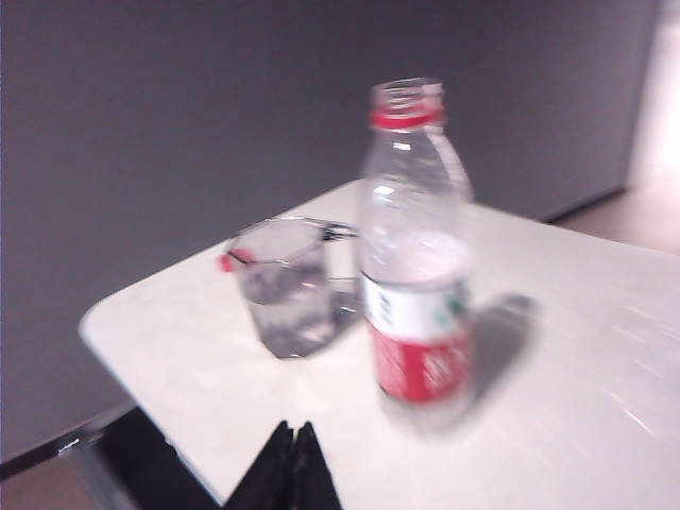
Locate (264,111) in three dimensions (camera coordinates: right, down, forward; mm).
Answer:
(-213, -370, 1257)

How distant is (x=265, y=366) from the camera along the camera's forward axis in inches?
16.54

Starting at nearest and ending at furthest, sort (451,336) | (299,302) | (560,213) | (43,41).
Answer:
(451,336)
(299,302)
(43,41)
(560,213)

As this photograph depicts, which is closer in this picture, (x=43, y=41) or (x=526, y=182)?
(x=43, y=41)

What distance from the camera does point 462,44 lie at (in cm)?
156.1

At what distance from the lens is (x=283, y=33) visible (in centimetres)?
121.1

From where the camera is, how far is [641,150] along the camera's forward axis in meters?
2.419

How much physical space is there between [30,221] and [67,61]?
0.327 m

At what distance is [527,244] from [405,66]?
1.084m

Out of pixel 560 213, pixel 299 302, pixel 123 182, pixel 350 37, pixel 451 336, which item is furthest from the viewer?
pixel 560 213

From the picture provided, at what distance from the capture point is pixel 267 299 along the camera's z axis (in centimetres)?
37.8

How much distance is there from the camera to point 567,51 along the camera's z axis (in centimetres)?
185.0

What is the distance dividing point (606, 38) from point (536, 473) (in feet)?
6.977

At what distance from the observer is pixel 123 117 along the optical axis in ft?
3.309

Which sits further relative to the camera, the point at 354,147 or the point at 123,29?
the point at 354,147

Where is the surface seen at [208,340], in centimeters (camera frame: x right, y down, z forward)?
(-13.1, 8.3, 46.3)

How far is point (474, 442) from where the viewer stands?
0.328 meters

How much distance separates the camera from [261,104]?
1247mm

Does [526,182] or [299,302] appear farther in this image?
[526,182]

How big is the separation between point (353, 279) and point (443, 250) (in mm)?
266

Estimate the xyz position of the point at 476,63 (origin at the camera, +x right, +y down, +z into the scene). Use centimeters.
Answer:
(43.7, -63.8, 162.7)

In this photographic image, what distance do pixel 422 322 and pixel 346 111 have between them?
1216mm

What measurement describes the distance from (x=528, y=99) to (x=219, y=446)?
6.005 ft
